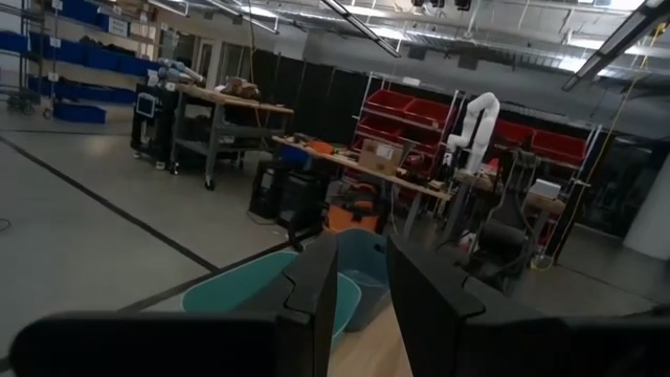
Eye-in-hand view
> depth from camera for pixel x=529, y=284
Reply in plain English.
The camera sees pixel x=529, y=284 at a depth of 338.4 centimeters.
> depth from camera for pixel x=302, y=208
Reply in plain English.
The camera sees pixel x=302, y=208 at a depth of 313.7 centimeters.
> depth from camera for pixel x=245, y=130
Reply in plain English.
The camera sees pixel x=245, y=130 at a depth of 398.3 centimeters.
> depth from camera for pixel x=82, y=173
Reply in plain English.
The camera sees pixel x=82, y=173 at a depth of 325.1 centimeters.
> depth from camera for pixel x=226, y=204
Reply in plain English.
The camera sees pixel x=226, y=204 at a depth of 345.4 centimeters.
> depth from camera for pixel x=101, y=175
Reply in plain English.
The camera sees pixel x=101, y=175 at a depth of 331.3 centimeters.
